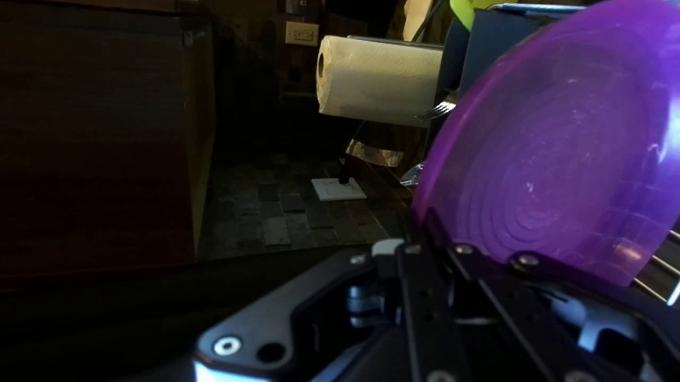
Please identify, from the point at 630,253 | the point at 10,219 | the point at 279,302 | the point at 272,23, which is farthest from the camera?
the point at 272,23

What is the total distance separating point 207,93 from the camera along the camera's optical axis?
3.680ft

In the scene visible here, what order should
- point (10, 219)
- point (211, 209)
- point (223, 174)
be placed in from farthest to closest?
point (223, 174) > point (211, 209) > point (10, 219)

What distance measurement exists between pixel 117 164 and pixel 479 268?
1.873 ft

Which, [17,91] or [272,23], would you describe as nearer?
[17,91]

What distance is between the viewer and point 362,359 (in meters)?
0.08

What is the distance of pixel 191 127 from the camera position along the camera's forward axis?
0.65 m

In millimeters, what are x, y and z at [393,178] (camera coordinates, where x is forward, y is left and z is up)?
(1074, -140, 39)

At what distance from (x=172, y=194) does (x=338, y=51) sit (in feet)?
1.16

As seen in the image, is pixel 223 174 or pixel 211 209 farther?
pixel 223 174

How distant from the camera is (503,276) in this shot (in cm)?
10.5

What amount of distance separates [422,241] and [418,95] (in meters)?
0.60

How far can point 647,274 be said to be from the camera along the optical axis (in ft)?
1.24

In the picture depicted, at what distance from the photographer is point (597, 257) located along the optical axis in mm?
220

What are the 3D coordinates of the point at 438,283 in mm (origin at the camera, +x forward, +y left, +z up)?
(101, -25, -24)

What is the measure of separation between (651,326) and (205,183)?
90.5 centimetres

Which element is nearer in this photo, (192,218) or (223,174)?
(192,218)

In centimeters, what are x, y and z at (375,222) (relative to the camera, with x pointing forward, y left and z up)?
(85.1, -7.3, -6.5)

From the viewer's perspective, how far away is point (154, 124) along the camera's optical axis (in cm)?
54.4

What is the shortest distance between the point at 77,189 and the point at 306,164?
2.116 feet

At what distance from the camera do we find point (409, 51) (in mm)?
687

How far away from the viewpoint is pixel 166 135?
0.56m

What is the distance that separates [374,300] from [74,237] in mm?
613
